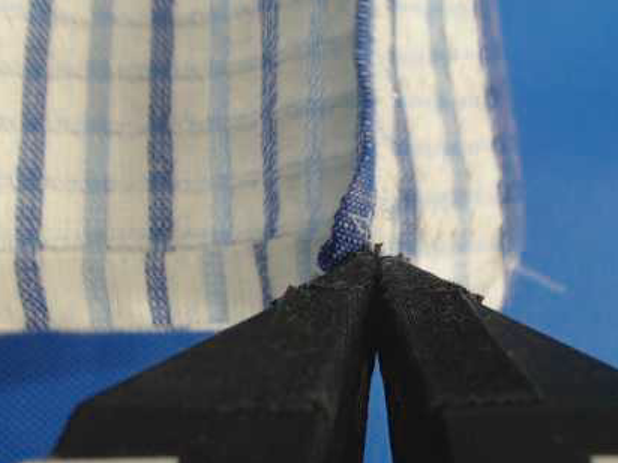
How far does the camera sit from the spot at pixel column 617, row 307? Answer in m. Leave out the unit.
0.262

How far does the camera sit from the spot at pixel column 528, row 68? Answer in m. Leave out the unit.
0.264

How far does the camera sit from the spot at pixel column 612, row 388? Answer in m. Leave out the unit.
0.081

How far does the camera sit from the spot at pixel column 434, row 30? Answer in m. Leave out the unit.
0.255

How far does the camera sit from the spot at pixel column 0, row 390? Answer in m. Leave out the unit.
0.215

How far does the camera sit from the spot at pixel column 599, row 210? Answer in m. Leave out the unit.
0.264

